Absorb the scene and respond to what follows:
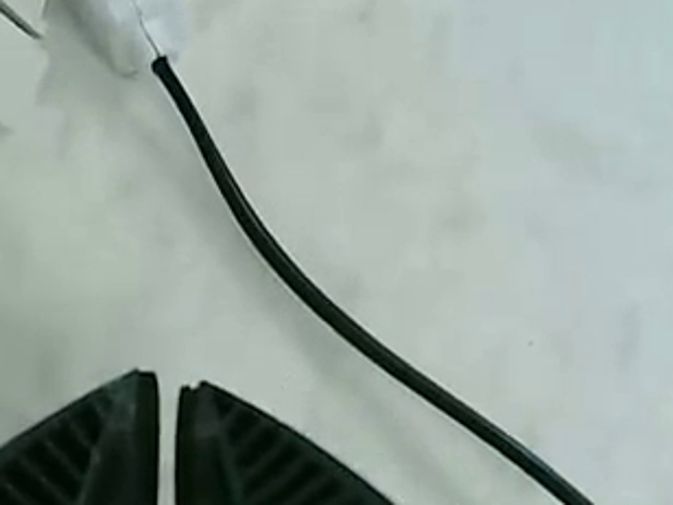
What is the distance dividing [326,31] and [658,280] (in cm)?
9.4

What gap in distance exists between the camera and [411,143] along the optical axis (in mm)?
227

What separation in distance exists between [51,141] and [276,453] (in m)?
0.122

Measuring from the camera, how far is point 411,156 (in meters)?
0.225

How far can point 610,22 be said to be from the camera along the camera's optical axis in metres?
0.249

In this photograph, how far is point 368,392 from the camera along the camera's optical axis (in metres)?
0.200

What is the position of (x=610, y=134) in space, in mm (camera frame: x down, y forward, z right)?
(-27, 234, 62)

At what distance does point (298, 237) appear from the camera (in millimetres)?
213

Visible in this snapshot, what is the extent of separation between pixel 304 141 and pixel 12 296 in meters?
0.073

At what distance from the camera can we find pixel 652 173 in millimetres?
231

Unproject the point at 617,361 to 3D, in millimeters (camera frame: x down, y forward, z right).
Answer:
(22, 210, 57)

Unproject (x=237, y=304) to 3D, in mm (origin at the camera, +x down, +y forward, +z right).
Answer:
(11, 204, -21)

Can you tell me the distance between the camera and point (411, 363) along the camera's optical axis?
8.01 inches

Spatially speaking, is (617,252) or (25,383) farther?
(617,252)

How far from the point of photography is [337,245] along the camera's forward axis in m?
0.213

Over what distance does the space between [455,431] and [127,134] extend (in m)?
0.096

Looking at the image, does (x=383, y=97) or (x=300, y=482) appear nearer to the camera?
(x=300, y=482)

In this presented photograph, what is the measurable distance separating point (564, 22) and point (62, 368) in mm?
145

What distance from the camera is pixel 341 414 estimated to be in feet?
0.646

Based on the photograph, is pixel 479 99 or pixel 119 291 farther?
pixel 479 99

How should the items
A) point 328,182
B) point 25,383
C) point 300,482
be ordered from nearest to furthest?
point 300,482 → point 25,383 → point 328,182

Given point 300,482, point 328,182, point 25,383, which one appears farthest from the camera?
point 328,182

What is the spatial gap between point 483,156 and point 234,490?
133mm
